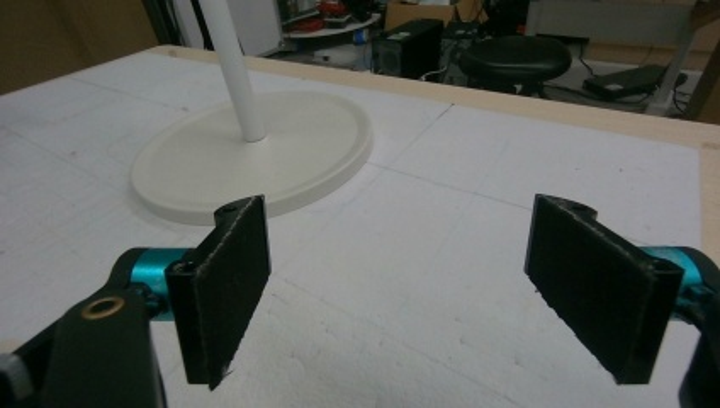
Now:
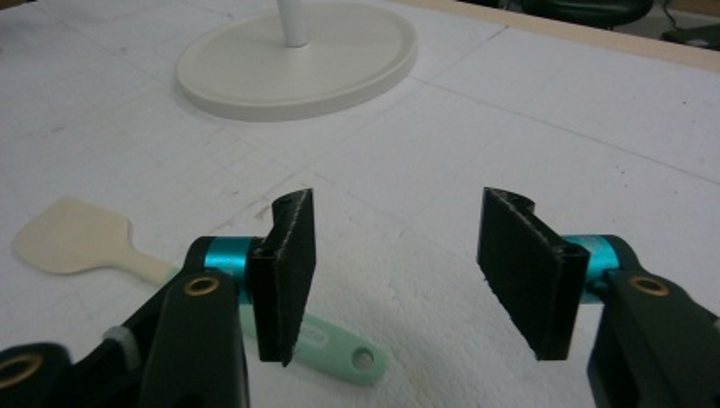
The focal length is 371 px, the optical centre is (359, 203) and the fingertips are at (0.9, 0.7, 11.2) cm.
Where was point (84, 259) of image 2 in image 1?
out of view
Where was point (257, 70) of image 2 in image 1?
[216, 169]
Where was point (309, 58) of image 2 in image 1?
[269, 153]
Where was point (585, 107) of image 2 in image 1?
[536, 181]
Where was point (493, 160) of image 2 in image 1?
[461, 248]
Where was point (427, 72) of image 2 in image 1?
[384, 157]
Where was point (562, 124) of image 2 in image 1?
[519, 201]
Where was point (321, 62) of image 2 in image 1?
[281, 156]
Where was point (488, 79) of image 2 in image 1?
[443, 159]
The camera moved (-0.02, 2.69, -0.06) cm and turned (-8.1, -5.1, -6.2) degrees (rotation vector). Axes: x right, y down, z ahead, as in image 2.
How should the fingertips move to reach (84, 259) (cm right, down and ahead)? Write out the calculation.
In image 1: out of view, so can't triangulate
Depth by eye ≈ 18.0 cm
Right of the camera ≈ -13.5 cm
Down from the camera ≈ 2.7 cm
From the fingertips = (right, down, depth) - fingertips = (-13.5, 2.7, 18.0) - (0.9, 0.7, 11.2) = (-14.4, 2.0, 6.8) cm
If I closed now, would that point be between the fingertips? no
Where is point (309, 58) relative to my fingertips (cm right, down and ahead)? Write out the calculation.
In image 1: (269, 153)
Lens distortion: small
With the camera's turn undone = (269, 153) rotated by (8.1, 5.1, 6.2) degrees = (310, 92)
Disparity in y = 92 - 58 = 34 px
Pixels from centre = 92 - 203 = -111 px
Depth = (focal length × move down - pixels from centre × move ahead) / disparity = (371 × 2.69 - (-111) × (-0.06)) / 34 = (997.99 - 6.66) / 34 = 991.33 / 34 = 29.2 cm
Right of the camera = (x - centre x) × depth / focal length = (309 - 359) × 29.2 / 371 = -3.9 cm
Down from the camera = (y - centre y) × depth / focal length = (58 - 203) × 29.2 / 371 = -11.4 cm
From the fingertips = (right, down, depth) - fingertips = (-3.9, -11.4, 29.2) - (0.9, 0.7, 11.2) = (-4.8, -12.1, 18.0) cm
If I closed now, would that point be between the fingertips? no
